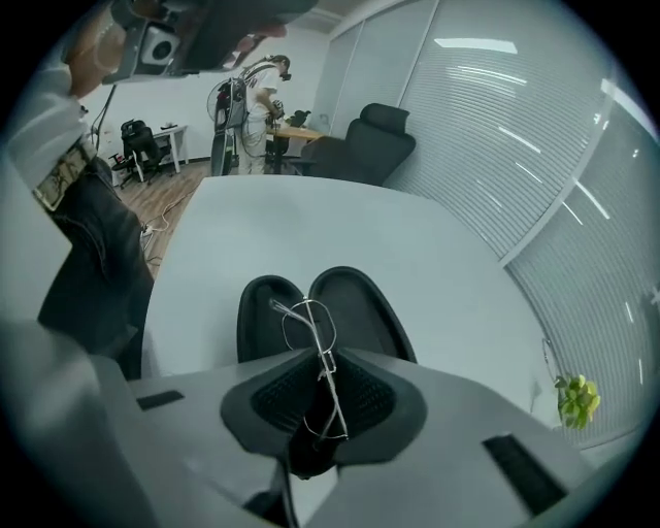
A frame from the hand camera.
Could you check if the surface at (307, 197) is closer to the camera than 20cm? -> No
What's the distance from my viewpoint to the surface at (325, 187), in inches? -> Close to 15.1in.
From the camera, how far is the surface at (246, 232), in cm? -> Close to 21.4cm.
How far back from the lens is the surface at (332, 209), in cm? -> It's about 31.5cm away.
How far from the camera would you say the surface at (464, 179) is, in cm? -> Around 53.5cm.
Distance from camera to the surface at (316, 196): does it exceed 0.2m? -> Yes
